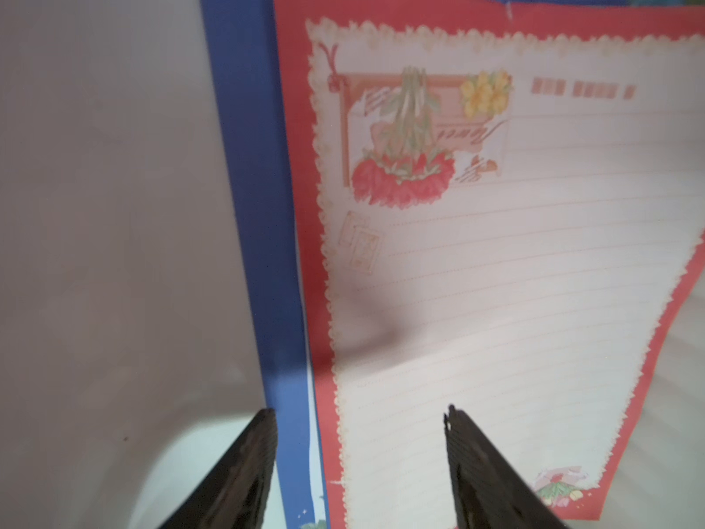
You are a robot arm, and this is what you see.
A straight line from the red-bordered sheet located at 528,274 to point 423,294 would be 45 millimeters long.
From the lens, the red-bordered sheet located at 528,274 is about 115 millimeters away.
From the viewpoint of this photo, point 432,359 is 120 millimeters away.
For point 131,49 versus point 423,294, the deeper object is point 423,294.
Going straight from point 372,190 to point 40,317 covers 90 millimeters.
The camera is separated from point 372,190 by 87 millimeters.
